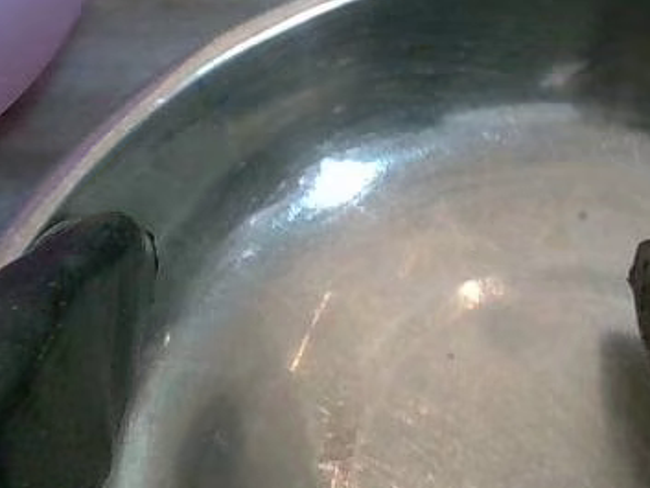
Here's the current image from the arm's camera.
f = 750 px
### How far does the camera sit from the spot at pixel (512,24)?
11.9 centimeters

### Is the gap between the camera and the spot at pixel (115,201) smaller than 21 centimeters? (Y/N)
Y

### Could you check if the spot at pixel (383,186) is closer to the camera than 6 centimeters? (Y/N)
N

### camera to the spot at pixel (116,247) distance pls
8.9 centimeters

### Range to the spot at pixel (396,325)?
11.8 centimeters

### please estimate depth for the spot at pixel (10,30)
11.4 centimeters

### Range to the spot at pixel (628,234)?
12.0 centimeters

